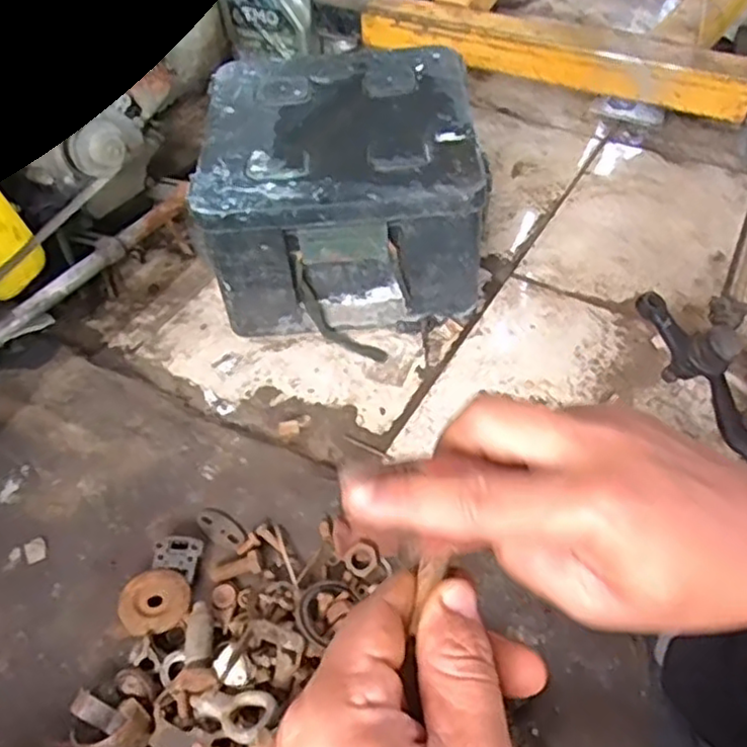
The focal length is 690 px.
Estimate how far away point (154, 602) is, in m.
0.723
